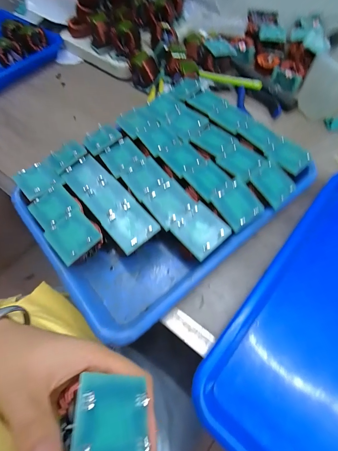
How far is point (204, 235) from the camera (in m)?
0.249
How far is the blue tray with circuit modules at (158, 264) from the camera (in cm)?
30.8
